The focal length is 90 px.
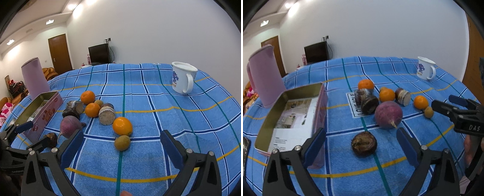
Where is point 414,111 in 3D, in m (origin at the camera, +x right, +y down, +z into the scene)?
(0.131, 0.021, 0.200)

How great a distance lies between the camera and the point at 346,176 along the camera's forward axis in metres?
0.10

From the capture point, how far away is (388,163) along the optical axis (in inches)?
4.41

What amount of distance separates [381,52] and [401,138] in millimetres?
1418

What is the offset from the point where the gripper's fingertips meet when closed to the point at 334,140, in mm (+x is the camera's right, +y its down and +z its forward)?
(-47, 33, 21)

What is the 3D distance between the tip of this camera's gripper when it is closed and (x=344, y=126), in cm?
5.6

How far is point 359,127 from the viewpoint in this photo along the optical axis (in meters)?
0.17

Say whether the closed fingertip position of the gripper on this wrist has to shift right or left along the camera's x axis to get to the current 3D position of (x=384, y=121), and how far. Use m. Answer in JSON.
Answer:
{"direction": "right", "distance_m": 0.040}

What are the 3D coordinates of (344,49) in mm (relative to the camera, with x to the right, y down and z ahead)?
(-288, -965, 1437)

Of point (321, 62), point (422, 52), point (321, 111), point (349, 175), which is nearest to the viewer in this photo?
point (349, 175)

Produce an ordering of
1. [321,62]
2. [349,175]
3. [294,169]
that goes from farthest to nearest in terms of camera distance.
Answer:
[321,62], [349,175], [294,169]

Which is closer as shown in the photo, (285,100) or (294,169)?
(294,169)

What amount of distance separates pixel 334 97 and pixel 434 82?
0.45m

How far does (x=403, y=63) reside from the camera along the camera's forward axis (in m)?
0.41

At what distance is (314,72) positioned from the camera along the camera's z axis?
34.5 cm

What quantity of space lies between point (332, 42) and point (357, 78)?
5.327 ft

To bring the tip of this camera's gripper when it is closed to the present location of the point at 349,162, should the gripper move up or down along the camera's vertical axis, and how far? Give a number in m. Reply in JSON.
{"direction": "down", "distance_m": 0.056}

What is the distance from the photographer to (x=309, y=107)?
8.73 inches

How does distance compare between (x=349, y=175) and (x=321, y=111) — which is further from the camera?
(x=321, y=111)

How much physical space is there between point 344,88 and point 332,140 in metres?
0.18

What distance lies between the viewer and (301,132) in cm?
15.7

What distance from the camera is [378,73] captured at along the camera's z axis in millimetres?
381

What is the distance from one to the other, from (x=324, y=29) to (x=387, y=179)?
84.64 inches

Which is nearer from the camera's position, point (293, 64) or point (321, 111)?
point (321, 111)

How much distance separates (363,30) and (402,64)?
1.18m

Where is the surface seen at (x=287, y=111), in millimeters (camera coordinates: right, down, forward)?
(-214, 24, 207)

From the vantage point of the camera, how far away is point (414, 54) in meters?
1.01
